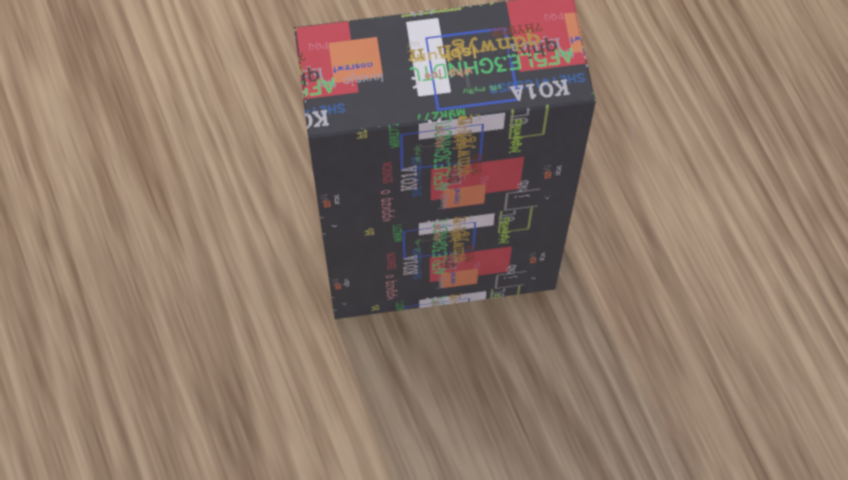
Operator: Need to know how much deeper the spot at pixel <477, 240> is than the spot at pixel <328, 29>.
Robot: 0.081 m.
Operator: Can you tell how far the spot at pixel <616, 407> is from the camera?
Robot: 0.633 m.
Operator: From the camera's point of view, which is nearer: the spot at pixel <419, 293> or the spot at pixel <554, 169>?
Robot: The spot at pixel <554, 169>.
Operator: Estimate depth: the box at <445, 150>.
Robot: 0.518 m.
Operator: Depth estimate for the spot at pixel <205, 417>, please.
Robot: 0.631 m.
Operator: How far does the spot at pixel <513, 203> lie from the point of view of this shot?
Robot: 0.565 m.
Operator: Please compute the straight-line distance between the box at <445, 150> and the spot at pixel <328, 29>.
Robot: 0.055 m.
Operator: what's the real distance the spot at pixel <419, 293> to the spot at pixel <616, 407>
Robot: 0.092 m.
